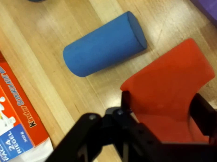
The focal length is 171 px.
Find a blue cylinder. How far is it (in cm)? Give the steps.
Pixel: (105, 44)
Edge pixels: (68, 68), (141, 27)
Size in the image = sqrt((141 - 68)^2 + (68 - 27)^2) = 84 px
Real size: about 8.2 cm
Distance = focal length * real size / size in the image = 171 * 8.2 / 84 = 16.7 cm
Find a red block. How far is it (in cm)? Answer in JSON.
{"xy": [172, 67], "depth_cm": 14.6}
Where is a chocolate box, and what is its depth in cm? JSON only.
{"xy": [11, 100], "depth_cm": 21.9}
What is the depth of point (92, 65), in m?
0.17
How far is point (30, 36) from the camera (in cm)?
22.1
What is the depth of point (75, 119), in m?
0.23
